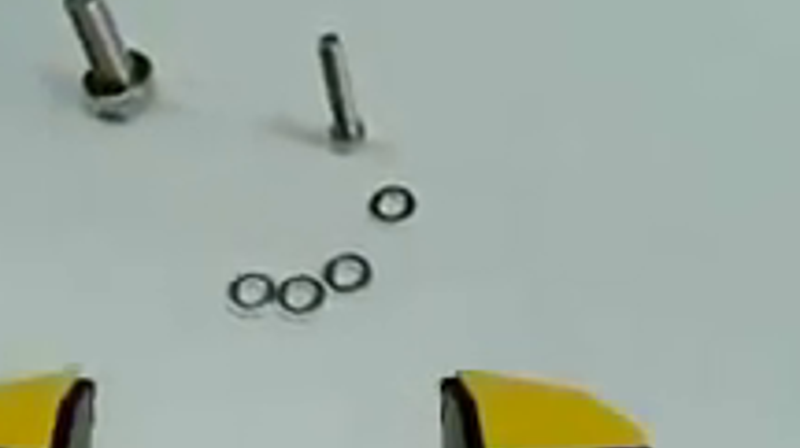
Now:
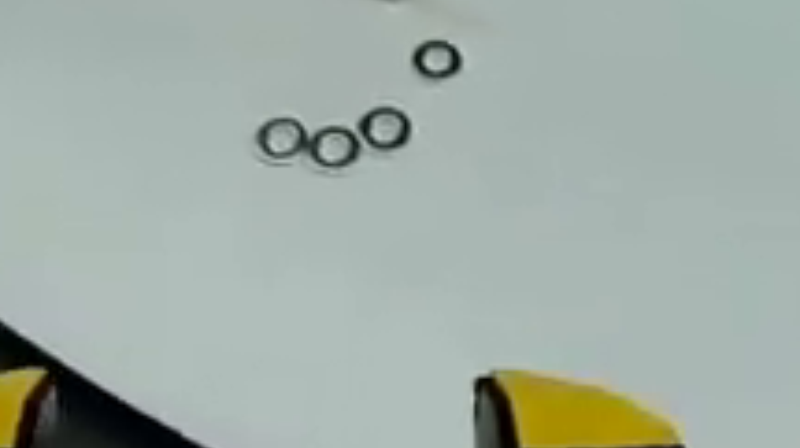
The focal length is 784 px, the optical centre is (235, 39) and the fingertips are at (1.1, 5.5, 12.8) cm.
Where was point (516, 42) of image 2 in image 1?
[468, 178]
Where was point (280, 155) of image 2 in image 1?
[250, 307]
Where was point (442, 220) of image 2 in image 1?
[409, 352]
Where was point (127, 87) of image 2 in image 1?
[103, 252]
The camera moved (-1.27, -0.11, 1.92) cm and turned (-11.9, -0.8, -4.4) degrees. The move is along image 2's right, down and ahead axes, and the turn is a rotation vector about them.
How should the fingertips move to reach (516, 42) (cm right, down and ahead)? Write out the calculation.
Match in image 1: (468, 178)
Lens distortion: too large to triangulate
Estimated depth ≈ 29.5 cm
Right of the camera ≈ 11.1 cm
Down from the camera ≈ 0.1 cm
From the fingertips = (right, down, depth) - fingertips = (11.1, 0.1, 29.5) - (1.1, 5.5, 12.8) = (10.0, -5.4, 16.7) cm
Between the fingers? no
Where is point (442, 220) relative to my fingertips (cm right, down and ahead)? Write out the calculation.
Match in image 1: (409, 352)
Lens distortion: noticeable, but triangulation still works here
Corrected for the turn = (409, 352) rotated by (11.9, 0.8, 4.4) degrees = (393, 188)
Shift in x = 393 - 442 = -49 px
Pixels from centre = 393 - 235 = 158 px
Depth = (focal length * move right - pixels from centre * move ahead) / shift = (784 * (-1.27) - 158 * 1.92) / (-49) = (-995.68 - 303.36) / (-49) = -1299.04 / (-49) = 26.5 cm
Right of the camera ≈ 7.3 cm
Down from the camera ≈ 6.4 cm
From the fingertips = (right, down, depth) - fingertips = (7.3, 6.4, 26.5) - (1.1, 5.5, 12.8) = (6.2, 0.9, 13.7) cm
Between the fingers? no
